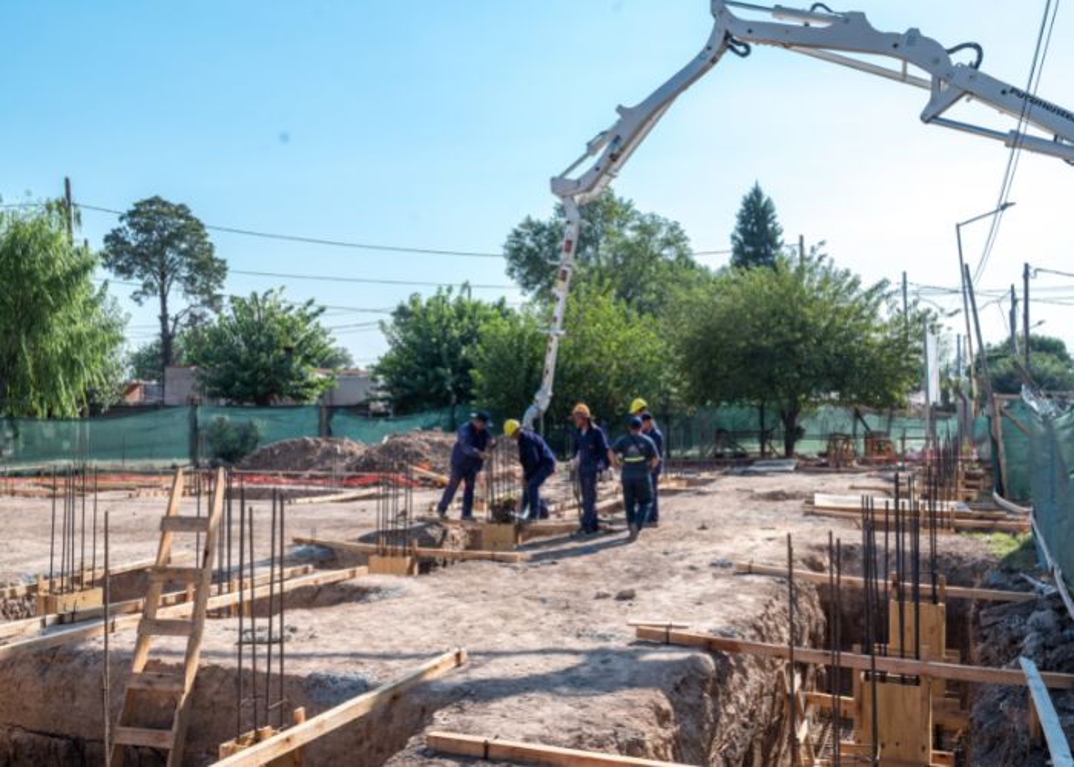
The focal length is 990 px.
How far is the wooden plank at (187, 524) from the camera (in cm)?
530.5
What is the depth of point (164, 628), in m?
5.25
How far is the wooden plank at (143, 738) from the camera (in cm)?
501.6
